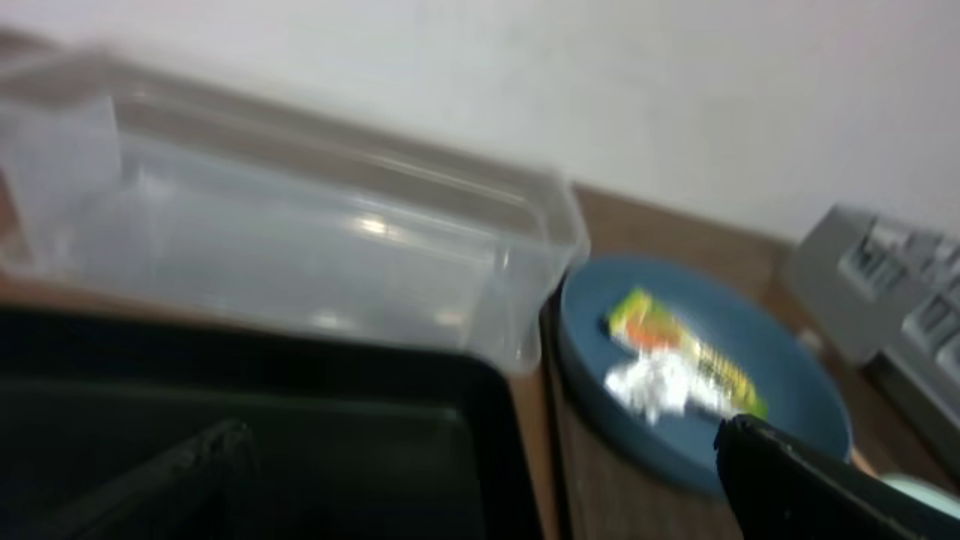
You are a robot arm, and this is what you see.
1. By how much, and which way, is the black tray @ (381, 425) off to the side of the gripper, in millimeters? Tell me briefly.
Looks like 55 mm to the left.
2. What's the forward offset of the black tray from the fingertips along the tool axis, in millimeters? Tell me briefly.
Close to 129 mm.
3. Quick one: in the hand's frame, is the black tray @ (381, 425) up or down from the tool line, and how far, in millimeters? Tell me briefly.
It's 119 mm down.
